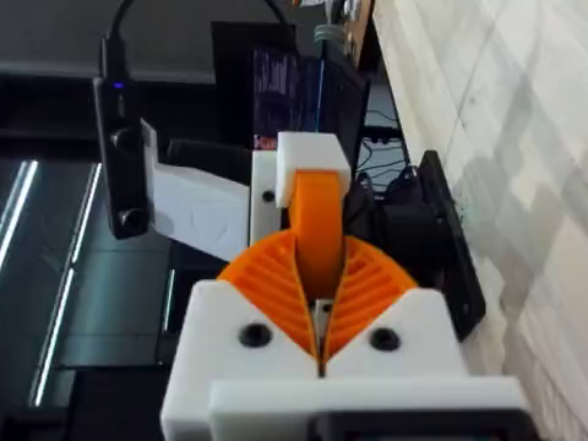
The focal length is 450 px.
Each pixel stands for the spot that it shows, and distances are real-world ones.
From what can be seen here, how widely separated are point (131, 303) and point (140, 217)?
8.940ft

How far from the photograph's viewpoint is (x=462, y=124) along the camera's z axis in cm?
42.4

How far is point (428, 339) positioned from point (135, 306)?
9.747 feet

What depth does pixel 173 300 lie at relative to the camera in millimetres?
2928

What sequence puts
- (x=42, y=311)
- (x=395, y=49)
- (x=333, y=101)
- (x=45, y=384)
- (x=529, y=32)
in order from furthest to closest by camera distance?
(x=42, y=311) > (x=45, y=384) > (x=333, y=101) > (x=395, y=49) > (x=529, y=32)

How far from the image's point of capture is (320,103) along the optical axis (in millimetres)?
1156

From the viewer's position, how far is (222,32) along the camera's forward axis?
184.8 cm

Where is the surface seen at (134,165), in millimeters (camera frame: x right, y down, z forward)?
(-117, -40, 333)

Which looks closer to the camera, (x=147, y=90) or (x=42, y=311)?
(x=42, y=311)

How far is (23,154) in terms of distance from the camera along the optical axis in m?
3.067

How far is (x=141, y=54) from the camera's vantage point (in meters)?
3.110

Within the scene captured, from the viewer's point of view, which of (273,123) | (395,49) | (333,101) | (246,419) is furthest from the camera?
(273,123)

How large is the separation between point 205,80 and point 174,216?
3.129 metres

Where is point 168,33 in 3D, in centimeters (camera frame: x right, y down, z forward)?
(-83.7, -125.0, 300.4)

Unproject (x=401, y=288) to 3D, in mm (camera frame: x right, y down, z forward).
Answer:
(35, 22, 144)

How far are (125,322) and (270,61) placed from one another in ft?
7.169

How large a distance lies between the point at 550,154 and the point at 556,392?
152mm

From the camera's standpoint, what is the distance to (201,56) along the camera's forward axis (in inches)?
123.19

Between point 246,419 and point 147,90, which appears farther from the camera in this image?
point 147,90

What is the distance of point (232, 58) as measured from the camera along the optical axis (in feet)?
6.265

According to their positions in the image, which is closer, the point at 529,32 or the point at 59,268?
the point at 529,32

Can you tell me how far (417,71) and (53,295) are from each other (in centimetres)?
276.7

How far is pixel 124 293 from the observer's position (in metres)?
2.891
